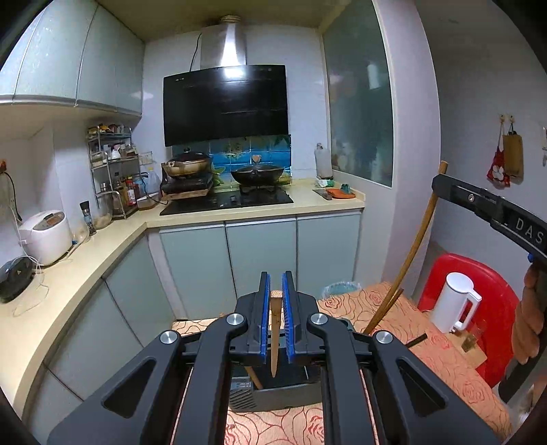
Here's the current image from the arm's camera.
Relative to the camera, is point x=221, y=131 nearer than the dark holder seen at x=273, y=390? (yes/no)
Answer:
no
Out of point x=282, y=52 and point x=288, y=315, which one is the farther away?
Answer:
point x=282, y=52
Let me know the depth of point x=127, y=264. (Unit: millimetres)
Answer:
roughly 762 mm
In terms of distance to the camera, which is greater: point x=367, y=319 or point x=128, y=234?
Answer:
point x=128, y=234
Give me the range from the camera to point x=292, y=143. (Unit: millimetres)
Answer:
roughly 1461 mm
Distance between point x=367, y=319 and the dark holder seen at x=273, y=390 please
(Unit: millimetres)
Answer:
roughly 342 mm
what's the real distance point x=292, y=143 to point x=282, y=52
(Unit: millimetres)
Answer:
roughly 750 mm
